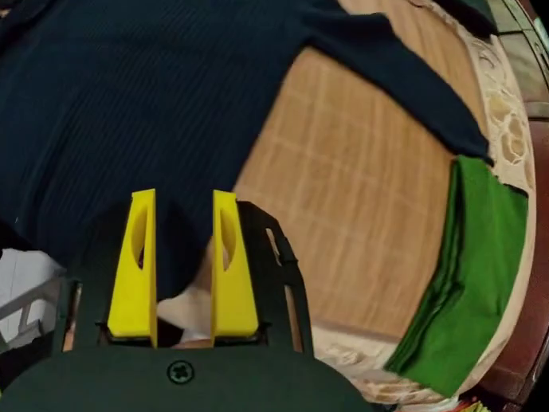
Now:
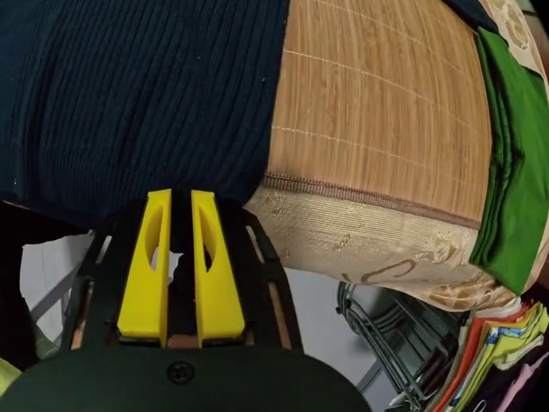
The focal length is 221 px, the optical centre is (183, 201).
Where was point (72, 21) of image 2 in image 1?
[86, 109]
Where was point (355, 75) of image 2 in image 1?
[290, 214]
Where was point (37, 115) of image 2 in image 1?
[44, 180]
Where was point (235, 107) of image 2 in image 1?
[182, 228]
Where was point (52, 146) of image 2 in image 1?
[51, 209]
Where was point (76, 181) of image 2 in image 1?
[63, 242]
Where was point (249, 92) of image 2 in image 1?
[196, 218]
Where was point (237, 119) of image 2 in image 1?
[181, 237]
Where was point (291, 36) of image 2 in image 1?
[245, 174]
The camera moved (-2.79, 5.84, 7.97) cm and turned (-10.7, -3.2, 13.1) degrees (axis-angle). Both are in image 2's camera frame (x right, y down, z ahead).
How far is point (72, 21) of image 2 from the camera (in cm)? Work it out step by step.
Same point in image 1: (86, 109)
Lens distortion: too large to triangulate
Depth ≈ 18.5 cm
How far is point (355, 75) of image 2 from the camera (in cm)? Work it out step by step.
Same point in image 1: (290, 214)
Lens distortion: too large to triangulate
Depth ≈ 14.8 cm
